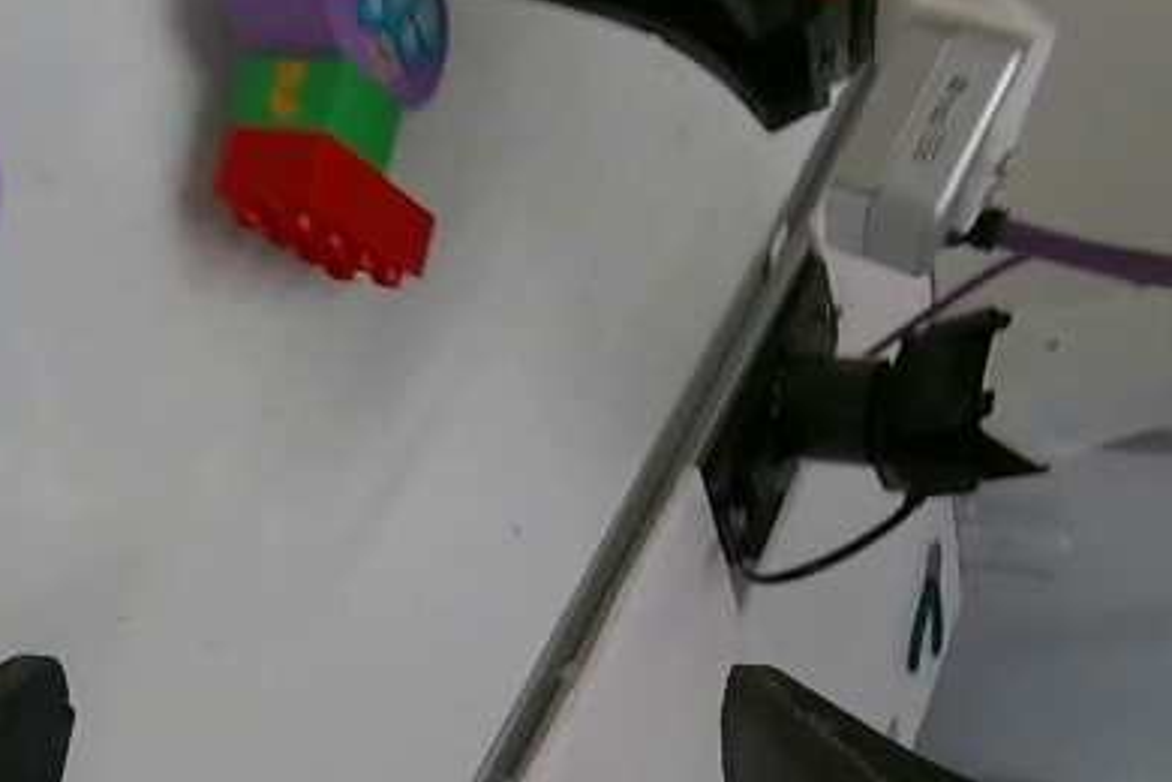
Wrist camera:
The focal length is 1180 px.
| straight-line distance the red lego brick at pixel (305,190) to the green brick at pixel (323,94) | 1.0 inches. |
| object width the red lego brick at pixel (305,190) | 1.2 inches. |
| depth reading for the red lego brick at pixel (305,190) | 11.8 inches. |
